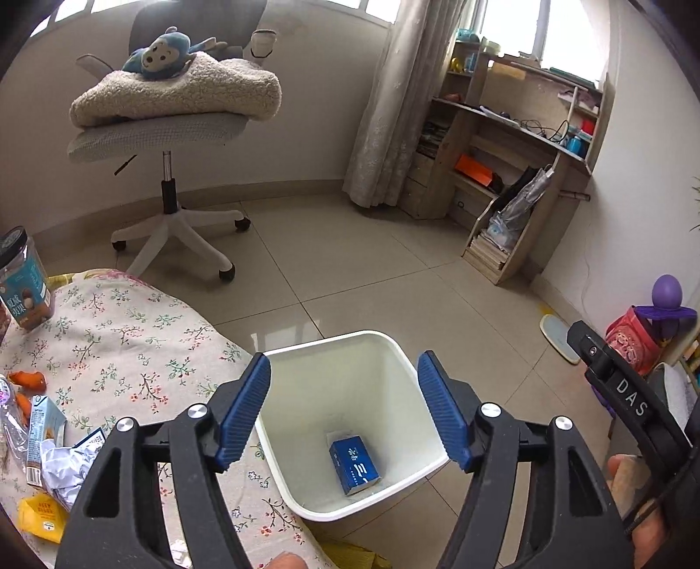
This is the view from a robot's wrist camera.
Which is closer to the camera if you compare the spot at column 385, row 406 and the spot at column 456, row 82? The spot at column 385, row 406
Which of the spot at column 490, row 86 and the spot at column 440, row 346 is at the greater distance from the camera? The spot at column 490, row 86
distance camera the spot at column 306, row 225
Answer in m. 1.157 meters
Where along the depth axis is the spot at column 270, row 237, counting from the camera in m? 1.031 meters
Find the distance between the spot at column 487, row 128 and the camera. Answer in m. 1.191 meters
